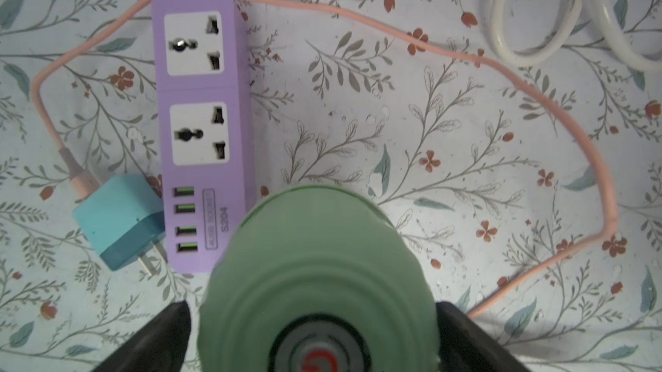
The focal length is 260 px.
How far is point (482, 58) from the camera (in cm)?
17.5
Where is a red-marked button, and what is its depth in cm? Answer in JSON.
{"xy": [319, 365], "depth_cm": 6.6}
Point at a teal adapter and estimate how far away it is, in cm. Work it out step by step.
Position in the image: (119, 221)
Endpoints: (99, 188), (147, 250)
Span in pixels = √((147 − 99)² + (250 − 188)²) = 78 px
Physical span ≈ 4.6 cm
Distance = focal length × physical span / span in pixels = 260 × 4.6 / 78 = 15.3 cm
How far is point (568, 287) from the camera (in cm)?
17.7
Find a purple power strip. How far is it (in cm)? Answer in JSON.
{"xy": [200, 102], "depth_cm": 14.9}
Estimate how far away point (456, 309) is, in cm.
8.7
